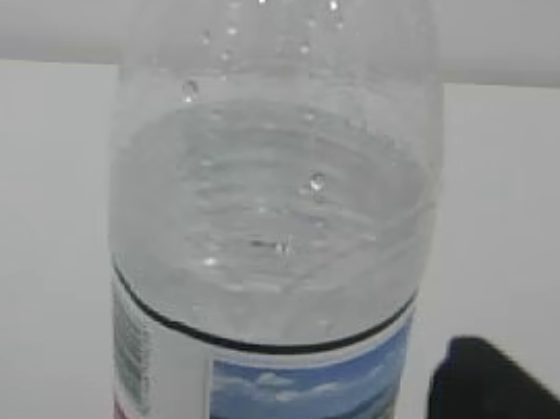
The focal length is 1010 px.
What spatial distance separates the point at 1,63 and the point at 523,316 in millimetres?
282

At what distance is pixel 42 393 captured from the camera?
331 mm

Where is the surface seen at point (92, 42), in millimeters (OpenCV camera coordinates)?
(-98, -87, 521)

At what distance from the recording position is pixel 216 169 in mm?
175

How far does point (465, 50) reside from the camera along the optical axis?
1.739 ft

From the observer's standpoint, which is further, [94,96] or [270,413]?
[94,96]

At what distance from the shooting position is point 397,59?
52.8 cm

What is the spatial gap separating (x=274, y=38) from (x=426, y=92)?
0.359 metres

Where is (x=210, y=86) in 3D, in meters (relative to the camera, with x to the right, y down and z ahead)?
(-0.012, -0.021, 0.171)

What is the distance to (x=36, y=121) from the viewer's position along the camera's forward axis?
1.520 feet

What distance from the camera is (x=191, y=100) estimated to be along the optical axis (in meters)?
0.172

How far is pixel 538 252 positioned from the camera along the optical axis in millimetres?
418

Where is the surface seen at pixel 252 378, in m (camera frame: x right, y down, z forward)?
(-0.005, 0.031, 0.188)

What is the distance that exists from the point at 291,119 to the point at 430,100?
34.9 cm

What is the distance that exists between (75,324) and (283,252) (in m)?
0.198

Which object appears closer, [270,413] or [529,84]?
[270,413]

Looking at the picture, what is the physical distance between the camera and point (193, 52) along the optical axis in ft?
0.559

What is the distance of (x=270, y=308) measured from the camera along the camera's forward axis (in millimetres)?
180

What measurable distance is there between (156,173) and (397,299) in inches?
1.99

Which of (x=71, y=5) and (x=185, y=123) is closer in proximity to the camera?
(x=185, y=123)

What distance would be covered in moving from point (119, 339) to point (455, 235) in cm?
24.0
